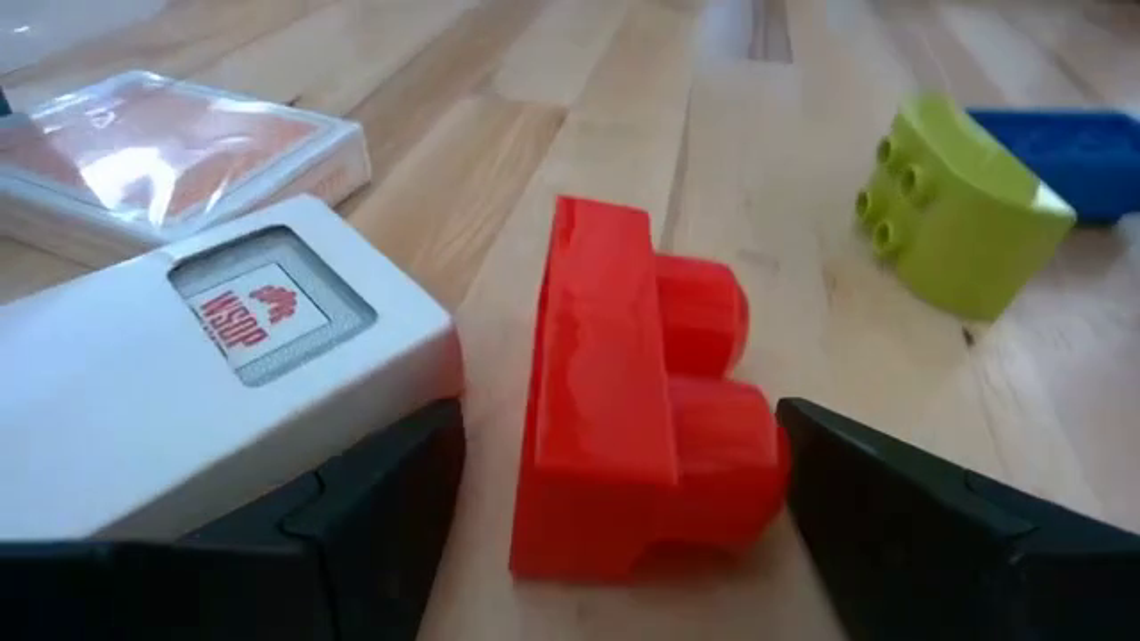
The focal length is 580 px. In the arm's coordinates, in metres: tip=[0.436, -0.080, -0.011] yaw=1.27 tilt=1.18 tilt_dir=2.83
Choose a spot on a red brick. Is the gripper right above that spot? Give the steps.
Red brick: pixel (622, 428)
Where the gripper would land: (627, 426)
Gap right in the picture ~ -0.004 m
Gap up in the picture ~ -0.021 m
Picture right, in the arm's axes = (cos(yaw), sin(yaw)) = (cos(1.27), sin(1.27)) = (0.296, 0.955)
Picture up, in the arm's axes = (-sin(yaw), cos(yaw)) = (-0.955, 0.296)
Move = gap right * picture right + gap up * picture up = -0.004 * (0.296, 0.955) + (-0.021) * (-0.955, 0.296) = (0.019, -0.010) m
Target = tip + move = (0.436, -0.080) + (0.019, -0.010) = (0.455, -0.090) m
Length of the move = sqrt(0.019**2 + (-0.010)**2) = 0.021 m
Lined up (within 0.02 m)? 0.021 >= 0.02, so no
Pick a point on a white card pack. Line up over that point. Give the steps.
White card pack: pixel (212, 392)
Where the gripper would land: (627, 426)
Gap right in the picture ~ -0.068 m
Gap up in the picture ~ -0.007 m (as if seen from straight overhead; perspective puts the point's pixel above the landing spot)
Picture right, in the arm's axes = (cos(yaw), sin(yaw)) = (cos(1.27), sin(1.27)) = (0.296, 0.955)
Picture up, in the arm's axes = (-sin(yaw), cos(yaw)) = (-0.955, 0.296)
Move = gap right * picture right + gap up * picture up = -0.068 * (0.296, 0.955) + (-0.007) * (-0.955, 0.296) = (-0.013, -0.067) m
Target = tip + move = (0.436, -0.080) + (-0.013, -0.067) = (0.423, -0.147) m
Length of the move = sqrt((-0.013)**2 + (-0.067)**2) = 0.068 m
Lined up already (within 0.02 m)? 0.068 >= 0.02, so no
